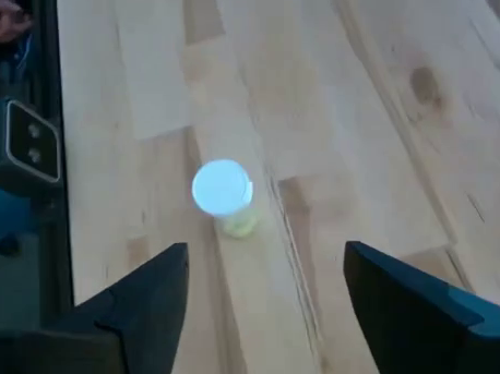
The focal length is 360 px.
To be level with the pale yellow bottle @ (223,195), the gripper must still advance 2.1in.
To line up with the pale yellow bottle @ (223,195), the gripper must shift left.
